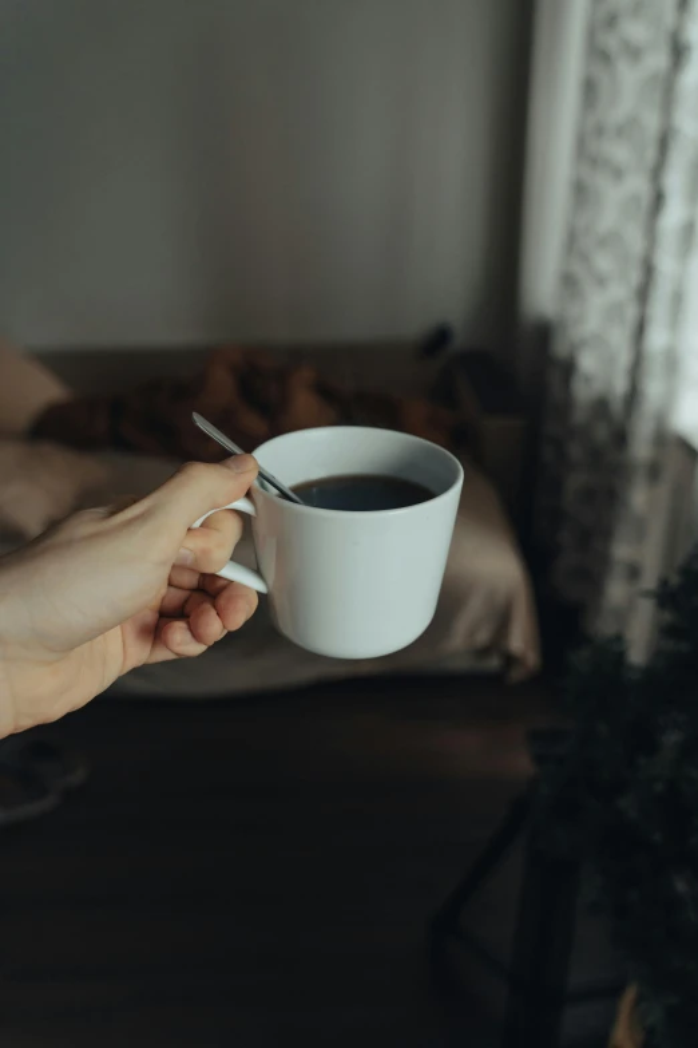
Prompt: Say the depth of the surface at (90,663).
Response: ~69.7 centimeters

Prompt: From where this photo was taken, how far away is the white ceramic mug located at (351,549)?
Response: ~45.8 centimeters

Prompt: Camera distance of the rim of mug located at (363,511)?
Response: ~46.0 centimeters

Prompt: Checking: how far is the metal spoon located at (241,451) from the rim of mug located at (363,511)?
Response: ~6.1 centimeters

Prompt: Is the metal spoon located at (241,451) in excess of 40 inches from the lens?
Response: no

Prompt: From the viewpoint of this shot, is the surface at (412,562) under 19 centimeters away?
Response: no

